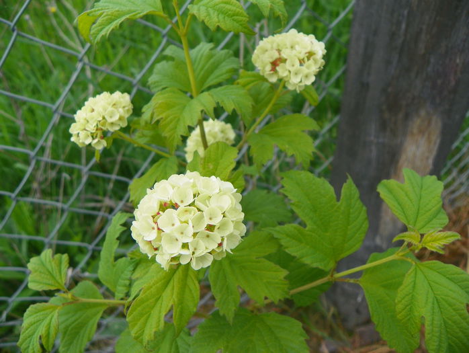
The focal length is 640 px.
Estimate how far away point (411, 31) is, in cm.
43.8
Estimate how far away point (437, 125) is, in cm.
47.3
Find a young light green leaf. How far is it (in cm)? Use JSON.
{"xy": [322, 220], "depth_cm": 39.2}
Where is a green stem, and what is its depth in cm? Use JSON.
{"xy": [350, 272], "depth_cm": 38.6}
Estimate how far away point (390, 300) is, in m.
0.387
